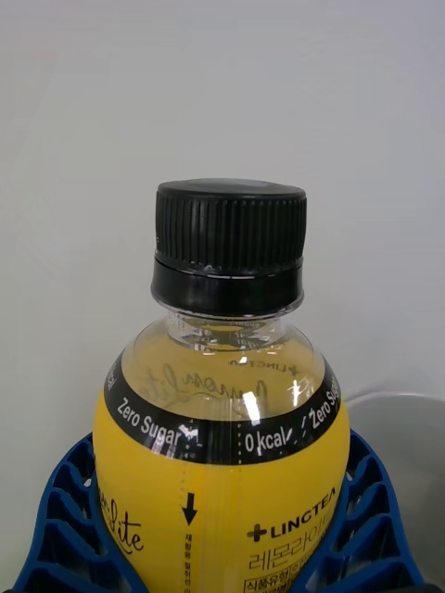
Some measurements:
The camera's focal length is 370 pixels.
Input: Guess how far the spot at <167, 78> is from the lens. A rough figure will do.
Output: 7 inches
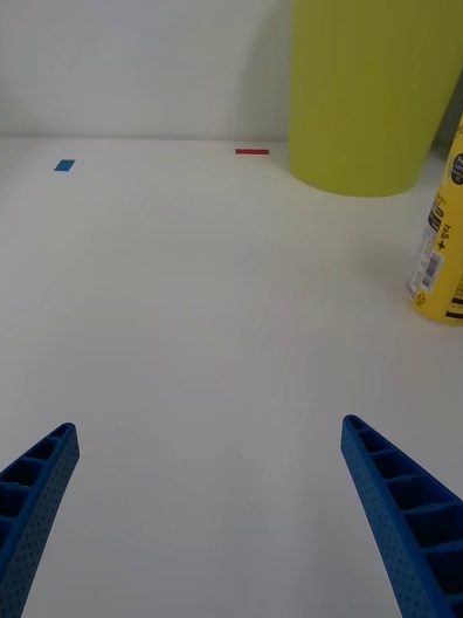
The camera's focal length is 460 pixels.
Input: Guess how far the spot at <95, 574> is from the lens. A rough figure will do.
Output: 8 inches
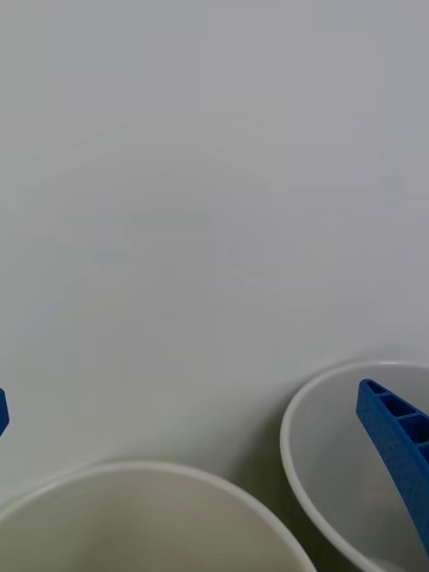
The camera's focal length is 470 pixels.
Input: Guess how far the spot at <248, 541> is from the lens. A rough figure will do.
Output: 11 inches
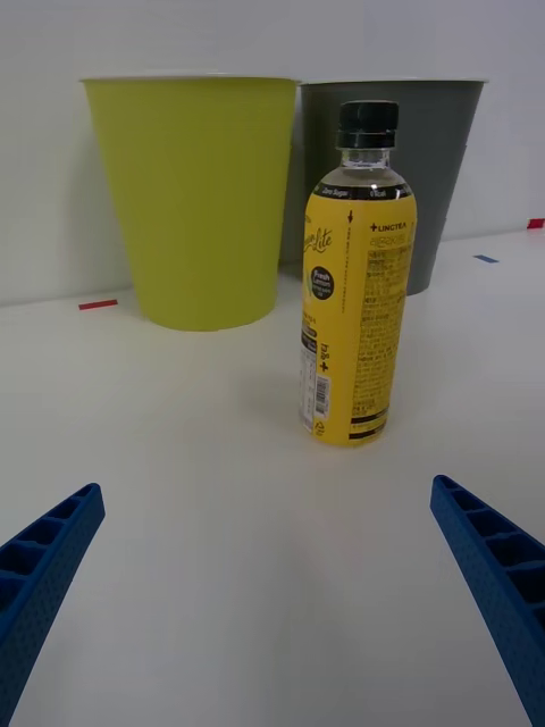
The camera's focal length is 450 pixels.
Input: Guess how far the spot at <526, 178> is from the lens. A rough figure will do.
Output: 31 inches
